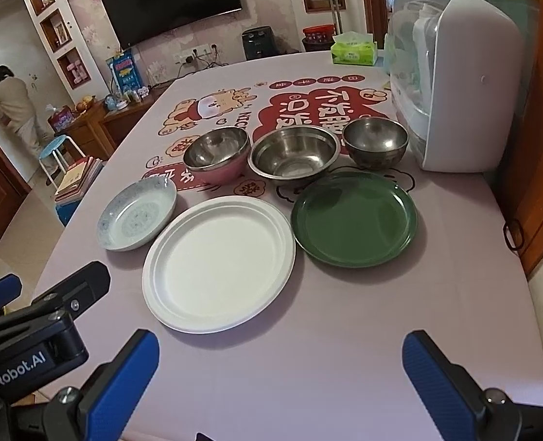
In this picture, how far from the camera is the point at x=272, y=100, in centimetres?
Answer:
72.5 cm
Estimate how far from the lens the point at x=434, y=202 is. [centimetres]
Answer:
40.0 cm
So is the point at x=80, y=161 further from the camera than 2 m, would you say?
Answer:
no
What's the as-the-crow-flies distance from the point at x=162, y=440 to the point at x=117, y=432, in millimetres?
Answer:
278 mm
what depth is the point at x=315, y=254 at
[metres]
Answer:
0.367 m
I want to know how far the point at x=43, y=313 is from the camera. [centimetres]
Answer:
9.0 cm
